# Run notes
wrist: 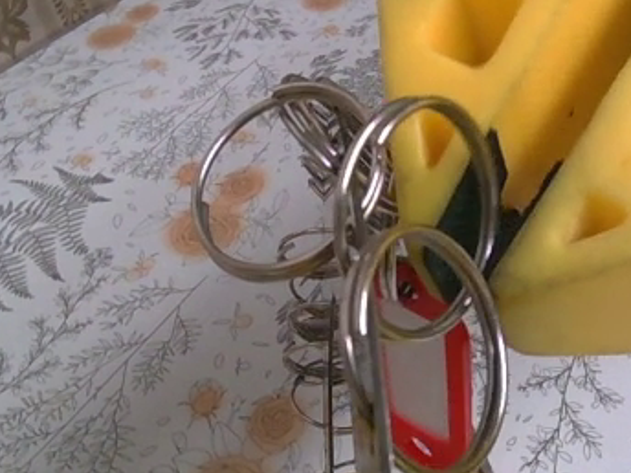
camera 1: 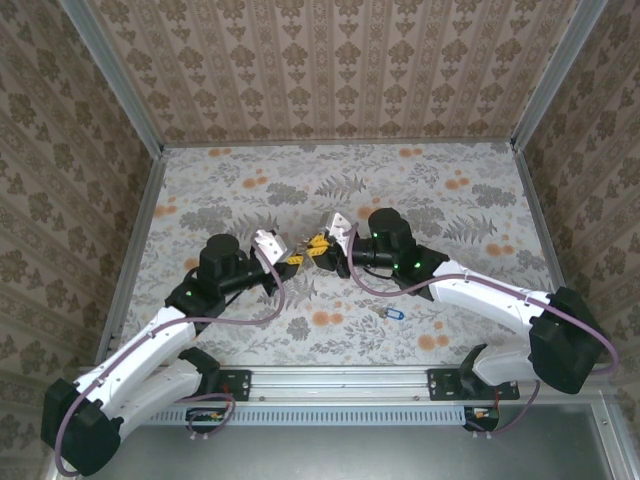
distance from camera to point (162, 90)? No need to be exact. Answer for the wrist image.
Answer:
552 mm
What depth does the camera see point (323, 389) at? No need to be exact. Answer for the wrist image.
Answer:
336 mm
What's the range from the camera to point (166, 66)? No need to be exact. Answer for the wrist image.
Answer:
575 mm
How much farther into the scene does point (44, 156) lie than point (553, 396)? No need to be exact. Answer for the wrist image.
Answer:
191 mm
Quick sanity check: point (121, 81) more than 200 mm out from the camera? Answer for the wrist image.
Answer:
yes
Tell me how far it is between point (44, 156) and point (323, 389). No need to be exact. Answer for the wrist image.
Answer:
286 mm
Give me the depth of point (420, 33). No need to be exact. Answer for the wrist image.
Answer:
84 mm
